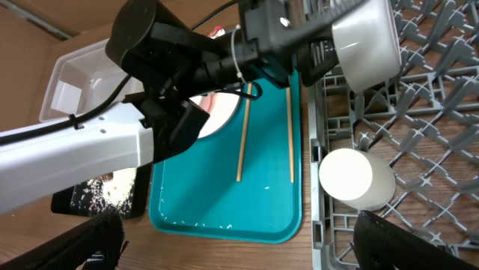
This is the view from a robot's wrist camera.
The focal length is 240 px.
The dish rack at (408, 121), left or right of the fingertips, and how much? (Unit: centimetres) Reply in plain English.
To line the gripper up with the dish rack, it needs to move 23.5 centimeters to the right.
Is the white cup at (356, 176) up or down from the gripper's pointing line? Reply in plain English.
In the gripper's own frame, pointing straight at the white cup at (356, 176) requires the gripper to move down.
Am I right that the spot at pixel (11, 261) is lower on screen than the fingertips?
Yes.
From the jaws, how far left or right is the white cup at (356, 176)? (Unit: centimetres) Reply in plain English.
The off-center distance of the white cup at (356, 176) from the gripper centerline is 12.6 centimeters to the right.
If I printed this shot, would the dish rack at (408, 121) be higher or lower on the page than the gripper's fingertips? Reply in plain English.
The dish rack at (408, 121) is higher in the shot.
